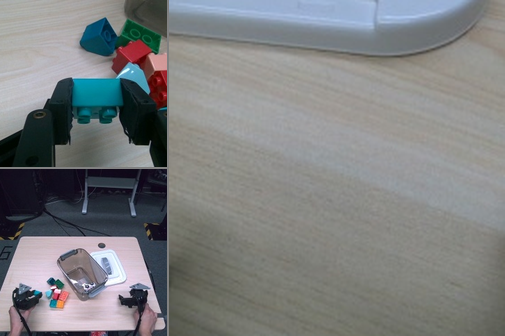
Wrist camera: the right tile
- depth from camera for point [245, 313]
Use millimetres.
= 92
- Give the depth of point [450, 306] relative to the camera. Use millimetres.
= 94
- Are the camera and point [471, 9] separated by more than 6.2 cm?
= yes
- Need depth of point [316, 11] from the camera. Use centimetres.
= 12.6
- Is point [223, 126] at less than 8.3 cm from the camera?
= no
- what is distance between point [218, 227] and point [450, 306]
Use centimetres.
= 6.2
